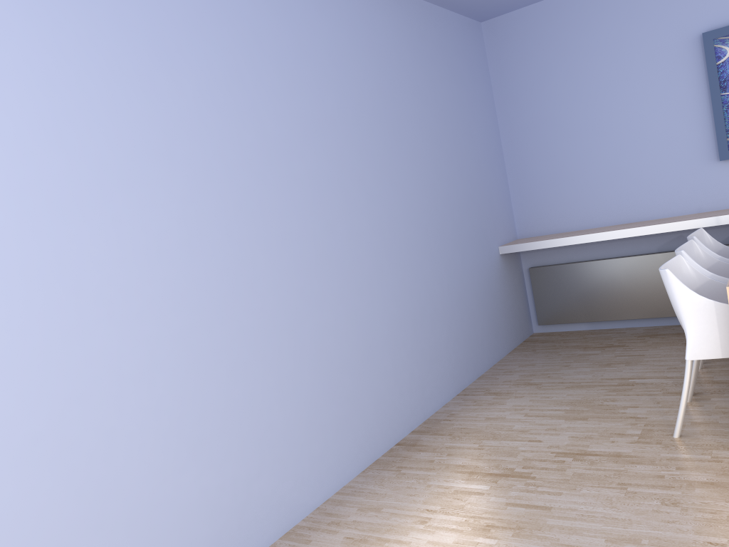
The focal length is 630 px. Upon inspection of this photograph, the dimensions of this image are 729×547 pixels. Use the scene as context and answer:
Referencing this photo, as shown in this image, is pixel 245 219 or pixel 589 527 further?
pixel 245 219

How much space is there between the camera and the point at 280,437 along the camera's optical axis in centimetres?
279

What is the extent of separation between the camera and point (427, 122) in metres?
4.30

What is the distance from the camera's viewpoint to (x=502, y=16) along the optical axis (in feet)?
17.1

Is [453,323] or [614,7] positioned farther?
[614,7]

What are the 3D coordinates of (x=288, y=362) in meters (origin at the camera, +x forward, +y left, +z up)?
(2.89, 0.35, -0.41)

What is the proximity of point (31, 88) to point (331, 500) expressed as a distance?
2.13m

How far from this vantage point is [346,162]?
3.44 metres

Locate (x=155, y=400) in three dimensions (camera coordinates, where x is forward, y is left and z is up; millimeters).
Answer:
(2278, 754, -459)

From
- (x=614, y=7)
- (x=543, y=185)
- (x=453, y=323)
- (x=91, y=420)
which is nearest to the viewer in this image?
(x=91, y=420)

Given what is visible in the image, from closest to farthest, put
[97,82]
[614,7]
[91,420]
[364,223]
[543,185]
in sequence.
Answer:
[91,420] < [97,82] < [364,223] < [614,7] < [543,185]

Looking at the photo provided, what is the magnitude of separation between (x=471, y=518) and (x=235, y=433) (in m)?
1.02

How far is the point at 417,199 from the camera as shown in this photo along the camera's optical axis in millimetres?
4063

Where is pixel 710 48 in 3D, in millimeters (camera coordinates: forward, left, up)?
(4411, -2415, 1574)

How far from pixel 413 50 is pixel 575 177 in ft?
5.90

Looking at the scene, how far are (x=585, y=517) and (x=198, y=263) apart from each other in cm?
180

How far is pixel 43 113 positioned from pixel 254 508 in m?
1.70

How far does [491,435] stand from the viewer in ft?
11.2

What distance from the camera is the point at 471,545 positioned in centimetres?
237

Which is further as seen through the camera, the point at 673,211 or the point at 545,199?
the point at 545,199

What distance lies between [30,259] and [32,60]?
0.65 metres

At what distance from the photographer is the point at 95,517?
2043mm

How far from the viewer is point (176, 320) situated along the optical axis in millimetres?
2394
